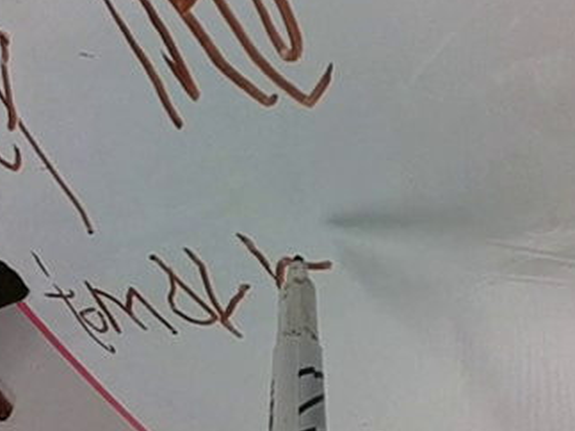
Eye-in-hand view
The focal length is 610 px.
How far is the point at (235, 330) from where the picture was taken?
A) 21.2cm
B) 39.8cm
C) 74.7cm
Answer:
A
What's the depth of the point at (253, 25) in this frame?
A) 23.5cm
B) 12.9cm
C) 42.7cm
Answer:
B
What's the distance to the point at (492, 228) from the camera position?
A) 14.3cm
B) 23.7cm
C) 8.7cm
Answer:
A
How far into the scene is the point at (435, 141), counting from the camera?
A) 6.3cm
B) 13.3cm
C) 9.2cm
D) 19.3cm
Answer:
B
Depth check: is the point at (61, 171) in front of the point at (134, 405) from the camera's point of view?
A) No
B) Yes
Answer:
B
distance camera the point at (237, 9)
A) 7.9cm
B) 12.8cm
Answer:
B
